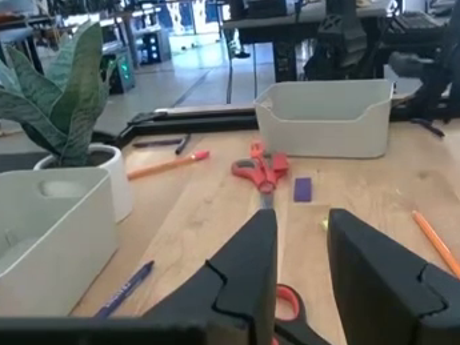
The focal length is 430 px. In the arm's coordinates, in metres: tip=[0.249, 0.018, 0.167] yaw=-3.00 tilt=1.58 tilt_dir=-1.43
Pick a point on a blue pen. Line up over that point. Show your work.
Blue pen: at (136, 279)
Where the gripper would land: below the image
Offset right in the image: about -0.143 m
Offset up in the image: about 0.230 m
Image right, in the arm's axes = (cos(yaw), sin(yaw)) = (cos(-3.00), sin(-3.00)) = (-0.990, -0.141)
Image up, in the arm's axes = (-sin(yaw), cos(yaw)) = (0.141, -0.990)
Move = offset right * image right + offset up * image up = -0.143 * (-0.990, -0.141) + 0.230 * (0.141, -0.990) = (0.174, -0.208) m
New position = tip + move = (0.249, 0.018) + (0.174, -0.208) = (0.423, -0.190) m
Length of the move = sqrt(0.174^2 + (-0.208)^2) = 0.271 m
Lined up before the move (within 0.02 m)? 0.271 >= 0.02, so no
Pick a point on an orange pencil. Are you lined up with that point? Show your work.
Orange pencil: at (424, 225)
Where the gripper would land: below the image
Offset right in the image: about 0.129 m
Offset up in the image: about 0.277 m
Image right, in the arm's axes = (cos(yaw), sin(yaw)) = (cos(-3.00), sin(-3.00)) = (-0.990, -0.141)
Image up, in the arm's axes = (-sin(yaw), cos(yaw)) = (0.141, -0.990)
Move = offset right * image right + offset up * image up = 0.129 * (-0.990, -0.141) + 0.277 * (0.141, -0.990) = (-0.089, -0.292) m
New position = tip + move = (0.249, 0.018) + (-0.089, -0.292) = (0.160, -0.274) m
Length of the move = sqrt((-0.089)^2 + (-0.292)^2) = 0.305 m
Lined up (within 0.02 m)? 0.305 >= 0.02, so no
